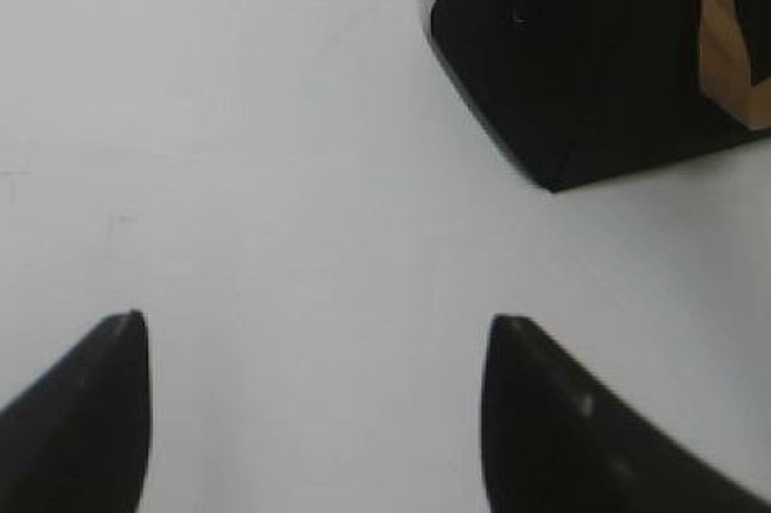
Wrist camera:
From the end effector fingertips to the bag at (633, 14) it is 321 mm.
